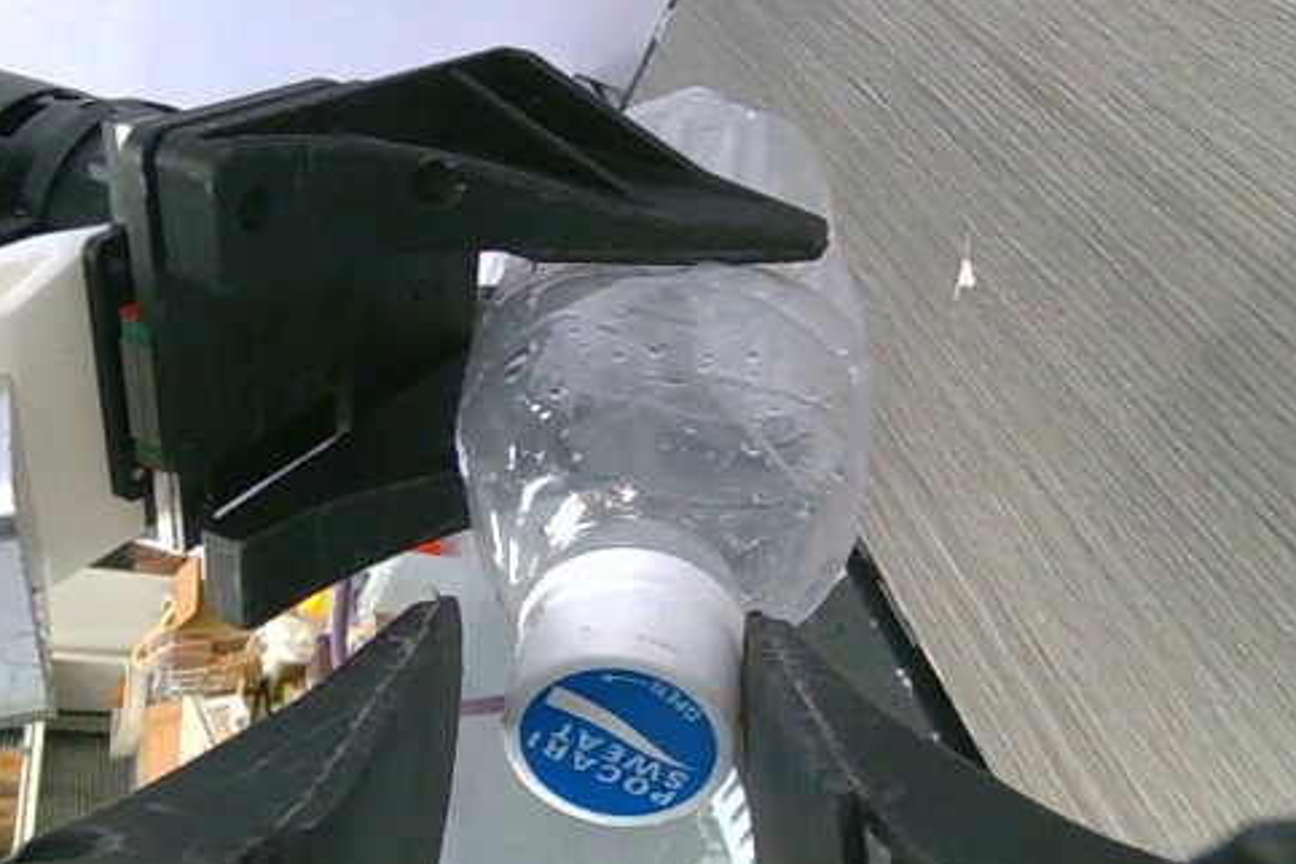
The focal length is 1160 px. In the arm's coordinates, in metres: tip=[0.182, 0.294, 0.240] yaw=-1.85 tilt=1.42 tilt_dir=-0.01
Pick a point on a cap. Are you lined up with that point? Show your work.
Cap: pixel (631, 626)
Spot straight below the gripper: (594, 628)
Error right in the picture ≈ 0.012 m
Error up in the picture ≈ -0.003 m
Picture right, in the arm's axes = (cos(yaw), sin(yaw)) = (cos(-1.85), sin(-1.85)) = (-0.276, -0.961)
Picture up, in the arm's axes = (-sin(yaw), cos(yaw)) = (0.961, -0.276)
Move = error right × picture right + error up × picture up = 0.012 × (-0.276, -0.961) + (-0.003) × (0.961, -0.276) = (-0.006, -0.011) m
Goal = tip + move = (0.182, 0.294) + (-0.006, -0.011) = (0.176, 0.283) m
Distance to move = √((-0.006)² + (-0.011)²) = 0.013 m
Lined up (within 0.02 m)? 0.013 < 0.02, so yes
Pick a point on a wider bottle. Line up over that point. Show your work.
Wider bottle: pixel (664, 433)
Spot straight below the gripper: (594, 628)
Error right in the picture ≈ -0.008 m, after correcting for the viewing angle (in raw pixels, the point is right of the landing spot)
Error up in the picture ≈ 0.034 m
Picture right, in the arm's axes = (cos(yaw), sin(yaw)) = (cos(-1.85), sin(-1.85)) = (-0.276, -0.961)
Picture up, in the arm's axes = (-sin(yaw), cos(yaw)) = (0.961, -0.276)
Move = error right × picture right + error up × picture up = -0.008 × (-0.276, -0.961) + 0.034 × (0.961, -0.276) = (0.035, -0.002) m
Goal = tip + move = (0.182, 0.294) + (0.035, -0.002) = (0.217, 0.292) m
Distance to move = √(0.035² + (-0.002)²) = 0.035 m
Lined up to begin with (within 0.02 m)? 0.035 ≥ 0.02, so no
